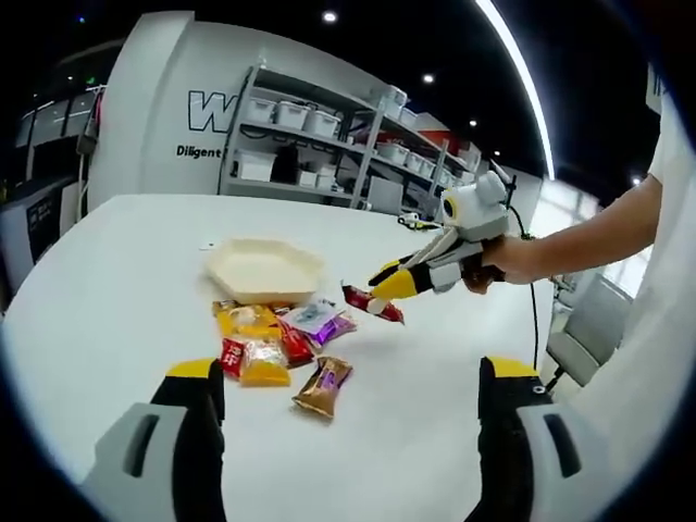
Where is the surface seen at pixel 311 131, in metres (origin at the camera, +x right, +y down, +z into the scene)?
(-0.409, -1.286, 2.004)

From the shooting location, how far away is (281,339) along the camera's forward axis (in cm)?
24.7

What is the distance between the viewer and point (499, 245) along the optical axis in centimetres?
23.5

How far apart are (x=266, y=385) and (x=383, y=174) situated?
3586mm

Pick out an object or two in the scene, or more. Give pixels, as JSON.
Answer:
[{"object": "white table", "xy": [131, 272]}]

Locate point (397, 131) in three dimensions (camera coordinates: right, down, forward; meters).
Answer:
(0.635, -1.843, 2.865)

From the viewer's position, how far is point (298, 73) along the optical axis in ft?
6.730

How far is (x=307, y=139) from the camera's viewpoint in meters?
2.277

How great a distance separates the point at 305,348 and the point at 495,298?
608 millimetres

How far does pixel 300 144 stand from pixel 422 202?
2.466 m

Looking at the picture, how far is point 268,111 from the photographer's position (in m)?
1.742

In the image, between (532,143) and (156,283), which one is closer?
(156,283)

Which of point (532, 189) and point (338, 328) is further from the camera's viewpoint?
point (532, 189)

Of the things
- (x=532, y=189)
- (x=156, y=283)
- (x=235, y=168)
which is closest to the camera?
(x=156, y=283)

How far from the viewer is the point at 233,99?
183.5 centimetres

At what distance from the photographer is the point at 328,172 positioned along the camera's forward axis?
2570mm

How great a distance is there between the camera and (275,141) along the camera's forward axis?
238.0cm

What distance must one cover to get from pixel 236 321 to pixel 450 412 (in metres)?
0.281
